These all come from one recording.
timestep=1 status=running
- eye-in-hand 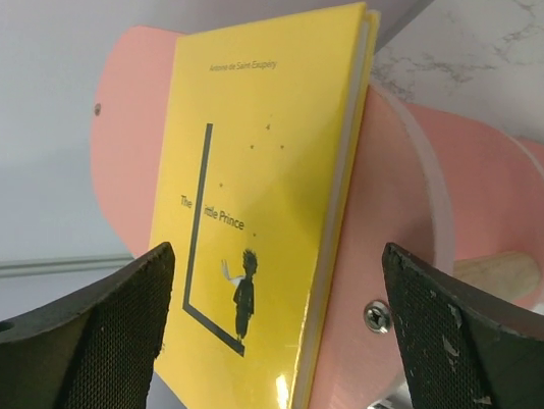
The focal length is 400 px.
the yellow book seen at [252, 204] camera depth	19.2 centimetres
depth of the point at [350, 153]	16.1 centimetres
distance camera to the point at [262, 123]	18.8 centimetres
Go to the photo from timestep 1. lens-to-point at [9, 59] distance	44.7 centimetres
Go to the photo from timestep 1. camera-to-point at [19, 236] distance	81.5 centimetres
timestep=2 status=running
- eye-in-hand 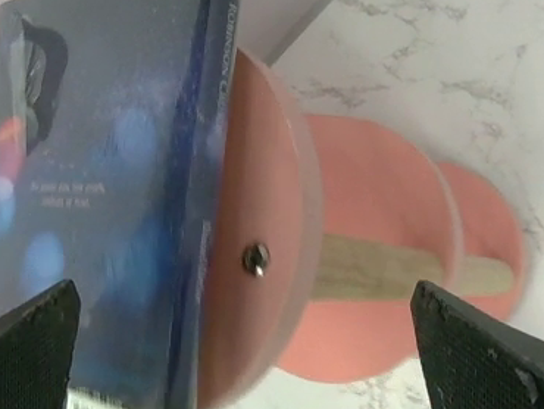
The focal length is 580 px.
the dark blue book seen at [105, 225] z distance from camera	21.3 centimetres
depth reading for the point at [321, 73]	65.0 centimetres
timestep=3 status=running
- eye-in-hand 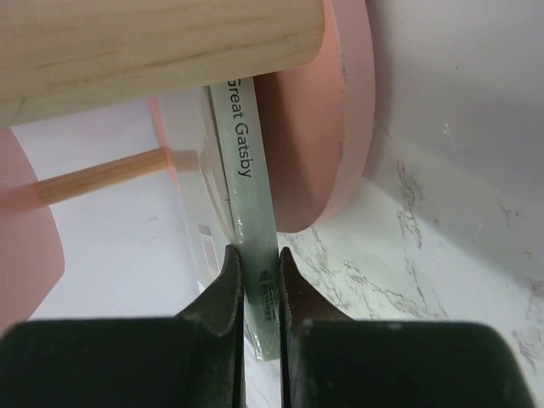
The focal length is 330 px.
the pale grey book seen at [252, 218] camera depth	12.9 centimetres
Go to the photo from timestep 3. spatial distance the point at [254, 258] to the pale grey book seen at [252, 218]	1.6 centimetres
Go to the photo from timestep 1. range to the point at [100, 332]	8.9 centimetres
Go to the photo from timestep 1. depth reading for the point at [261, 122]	18.9 centimetres
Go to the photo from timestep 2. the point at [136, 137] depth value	21.0 centimetres
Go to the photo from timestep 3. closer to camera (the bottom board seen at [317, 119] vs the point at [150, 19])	The point at [150, 19]
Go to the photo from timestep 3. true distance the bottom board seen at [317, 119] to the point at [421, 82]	4.1 centimetres
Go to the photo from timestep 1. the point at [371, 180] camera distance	15.8 centimetres
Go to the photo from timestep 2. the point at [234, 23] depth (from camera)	21.1 centimetres
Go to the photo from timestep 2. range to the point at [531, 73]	51.8 centimetres
